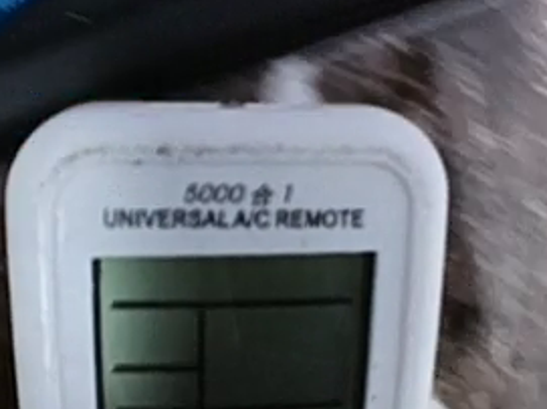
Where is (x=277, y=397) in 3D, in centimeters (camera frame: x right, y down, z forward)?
(0.1, 2.2, 7.8)

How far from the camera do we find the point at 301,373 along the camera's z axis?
7.8cm

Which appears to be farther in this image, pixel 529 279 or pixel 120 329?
pixel 529 279

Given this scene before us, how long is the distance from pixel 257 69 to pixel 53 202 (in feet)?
0.119

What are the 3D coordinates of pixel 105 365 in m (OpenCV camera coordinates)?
(-0.018, 0.018, 0.073)

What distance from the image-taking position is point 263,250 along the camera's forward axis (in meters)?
0.075

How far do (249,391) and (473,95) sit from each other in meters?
0.057

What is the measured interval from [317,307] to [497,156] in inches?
1.83

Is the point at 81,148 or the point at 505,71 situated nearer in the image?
the point at 81,148

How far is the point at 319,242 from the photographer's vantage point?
0.076 metres

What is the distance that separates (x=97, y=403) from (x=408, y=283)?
0.125ft

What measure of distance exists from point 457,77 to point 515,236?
0.029 meters

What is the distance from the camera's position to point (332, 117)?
0.076m

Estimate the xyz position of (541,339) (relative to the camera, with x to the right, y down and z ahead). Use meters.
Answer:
(0.049, 0.024, 0.117)

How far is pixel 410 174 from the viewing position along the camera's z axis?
7.9cm

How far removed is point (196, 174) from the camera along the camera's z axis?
7.2 cm

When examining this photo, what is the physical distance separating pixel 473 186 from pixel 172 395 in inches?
2.28

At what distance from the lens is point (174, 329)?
0.074 meters

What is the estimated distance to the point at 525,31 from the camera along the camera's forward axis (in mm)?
104

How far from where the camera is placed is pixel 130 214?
7.1 centimetres
